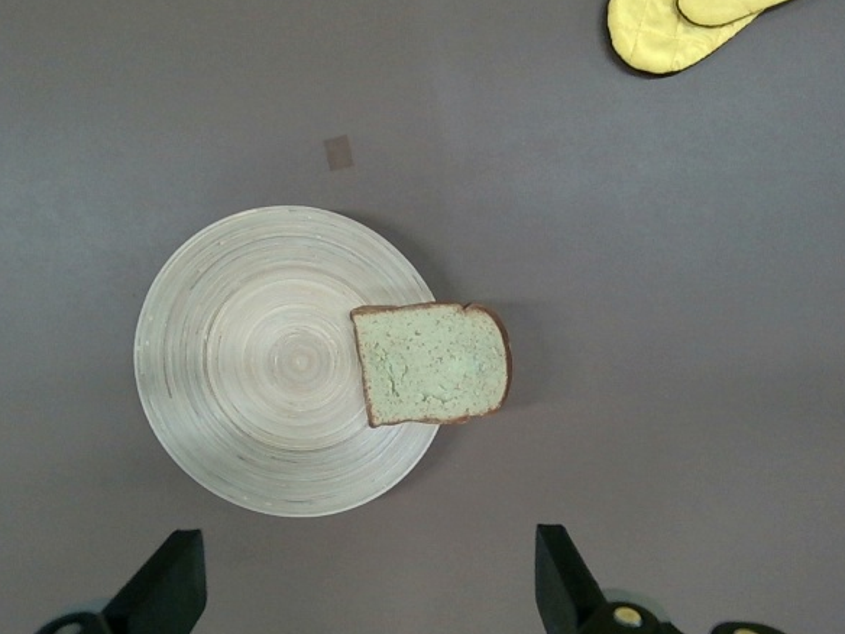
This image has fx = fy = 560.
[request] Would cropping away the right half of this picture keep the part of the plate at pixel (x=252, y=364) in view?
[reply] Yes
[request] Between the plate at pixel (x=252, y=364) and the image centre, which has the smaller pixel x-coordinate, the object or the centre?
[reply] The object
